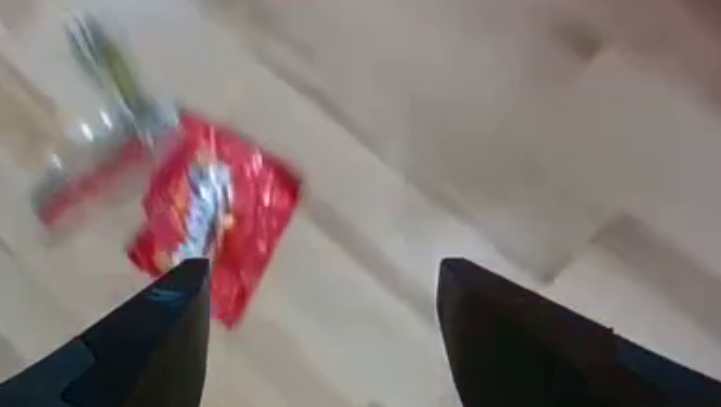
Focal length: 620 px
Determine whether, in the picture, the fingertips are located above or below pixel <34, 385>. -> Above
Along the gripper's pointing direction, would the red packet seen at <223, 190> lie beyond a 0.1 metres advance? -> Yes
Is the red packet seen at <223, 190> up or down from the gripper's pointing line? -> Down
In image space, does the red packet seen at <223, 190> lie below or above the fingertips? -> Above
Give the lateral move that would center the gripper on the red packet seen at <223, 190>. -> Left by 0.04 metres
